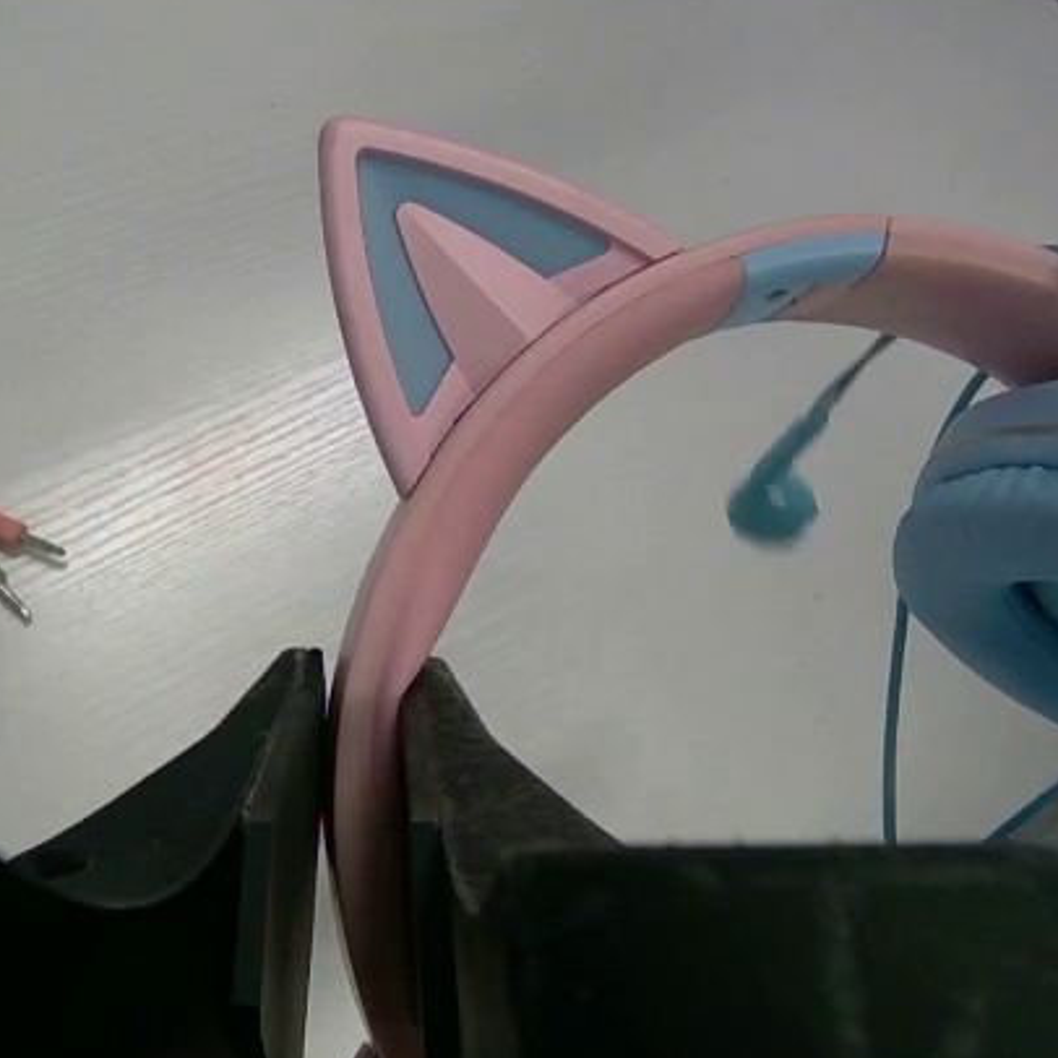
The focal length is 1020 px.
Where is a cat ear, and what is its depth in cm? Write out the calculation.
Position in the image: (462, 248)
Opposite edges: (326, 130), (520, 347)
Span in pixels = √((520 − 326)² + (347 − 130)²) = 291 px
Real span ≈ 3.9 cm
Distance = focal length × real span / span in pixels = 1020 × 3.9 / 291 = 13.7 cm
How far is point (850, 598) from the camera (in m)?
0.399
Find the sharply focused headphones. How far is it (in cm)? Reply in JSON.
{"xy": [504, 298], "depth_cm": 13.7}
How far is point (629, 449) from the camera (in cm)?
39.1
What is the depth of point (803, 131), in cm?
46.6
